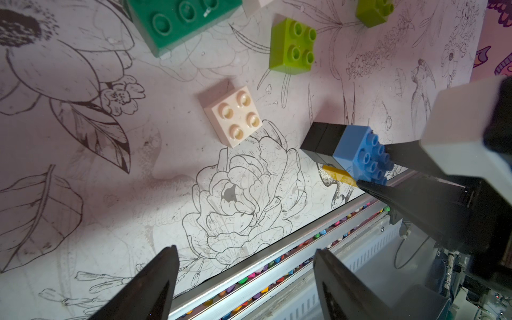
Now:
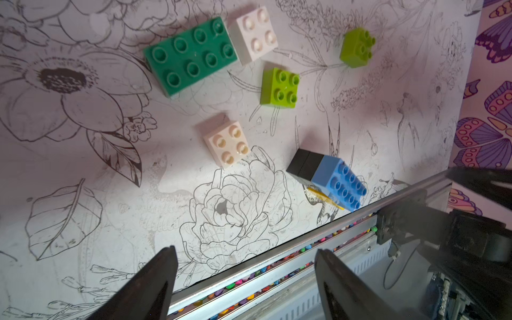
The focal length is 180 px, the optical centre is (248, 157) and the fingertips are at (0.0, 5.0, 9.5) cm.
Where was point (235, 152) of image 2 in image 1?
[245, 125]
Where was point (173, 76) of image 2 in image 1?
[162, 21]
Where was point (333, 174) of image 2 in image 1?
[360, 146]
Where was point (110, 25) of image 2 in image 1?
out of view
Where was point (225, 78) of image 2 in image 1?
[226, 34]
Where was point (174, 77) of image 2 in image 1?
[163, 22]
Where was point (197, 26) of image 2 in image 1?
out of view
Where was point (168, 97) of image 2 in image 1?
[157, 55]
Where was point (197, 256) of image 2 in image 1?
[204, 251]
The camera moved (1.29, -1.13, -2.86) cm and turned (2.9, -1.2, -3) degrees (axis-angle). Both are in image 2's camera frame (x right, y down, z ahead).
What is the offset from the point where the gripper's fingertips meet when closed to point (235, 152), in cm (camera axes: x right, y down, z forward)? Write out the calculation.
Same point in image 1: (245, 125)
Lens distortion: small, but non-square pixels can throw off triangulation
Estimated depth ≈ 16.4 cm
Right of the camera = (x − centre x) × depth ÷ focal length = (235 − 248) × 16.4 ÷ 180 = -1.2 cm
Down from the camera = (y − centre y) × depth ÷ focal length = (152 − 157) × 16.4 ÷ 180 = -0.5 cm
Offset = (right, down, depth) − fingertips = (-1.2, -0.5, 16.4) − (0.0, 5.0, 9.5) = (-1.2, -5.5, 6.9) cm
Would the fingertips close on that exact spot? no
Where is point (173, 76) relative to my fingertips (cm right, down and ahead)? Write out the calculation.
Same point in image 1: (162, 21)
Lens distortion: small
With the camera's turn undone = (162, 21) rotated by (-2.9, 1.2, 3) degrees = (176, 32)
Shift in y = 32 − 76 = -44 px
Pixels from centre = 32 − 157 = -125 px
Depth = (focal length × move down − pixels from centre × move ahead) ÷ shift = (180 × (-1.13) − (-125) × (-2.86)) ÷ (-44) = (-203.4 − 357.5) ÷ (-44) = -560.9 ÷ (-44) = 12.7 cm
Right of the camera ≈ -5.3 cm
Down from the camera ≈ -5.4 cm
Offset = (right, down, depth) − fingertips = (-5.3, -5.4, 12.7) − (0.0, 5.0, 9.5) = (-5.3, -10.4, 3.2) cm
Would the fingertips close on that exact spot? no
